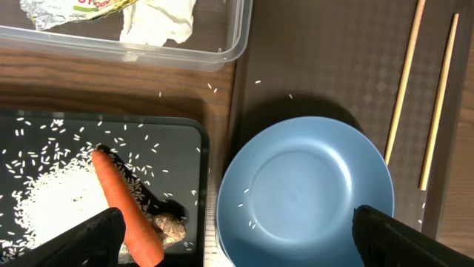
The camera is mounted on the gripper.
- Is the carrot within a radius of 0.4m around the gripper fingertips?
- yes
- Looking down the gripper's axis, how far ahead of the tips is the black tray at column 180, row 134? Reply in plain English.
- I'd say 0.185m.
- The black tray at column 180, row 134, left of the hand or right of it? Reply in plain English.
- Left.
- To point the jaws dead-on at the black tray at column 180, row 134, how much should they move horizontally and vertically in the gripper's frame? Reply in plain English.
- Go 0.069m to the left and 0.054m down.
